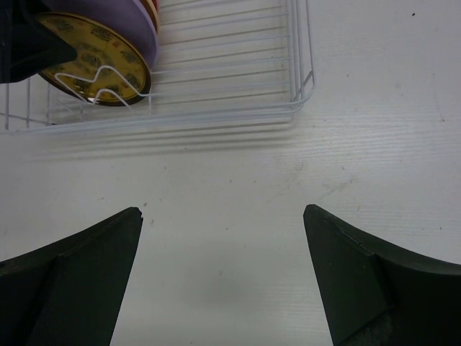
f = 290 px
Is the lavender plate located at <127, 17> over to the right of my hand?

no

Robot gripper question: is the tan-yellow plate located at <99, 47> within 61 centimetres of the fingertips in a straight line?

yes

